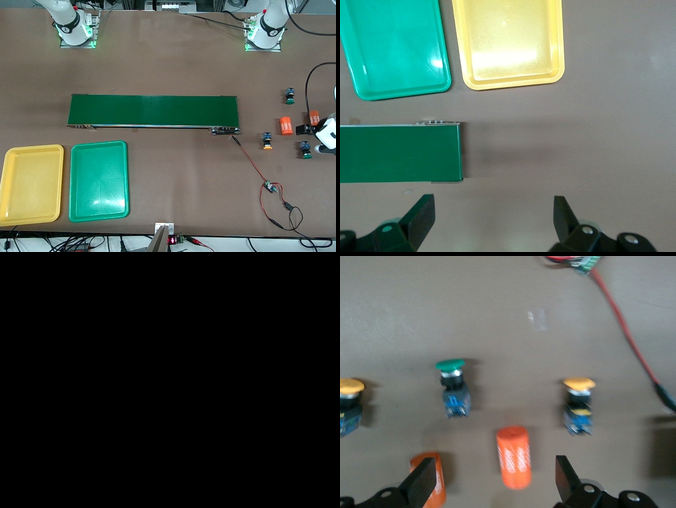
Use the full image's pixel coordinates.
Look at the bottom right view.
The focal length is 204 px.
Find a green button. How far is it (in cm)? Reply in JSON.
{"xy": [453, 387], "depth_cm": 27.9}
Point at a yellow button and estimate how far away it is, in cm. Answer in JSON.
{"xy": [579, 406], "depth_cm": 28.5}
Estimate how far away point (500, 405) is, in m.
0.317
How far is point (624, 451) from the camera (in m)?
0.333
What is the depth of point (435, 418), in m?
0.322
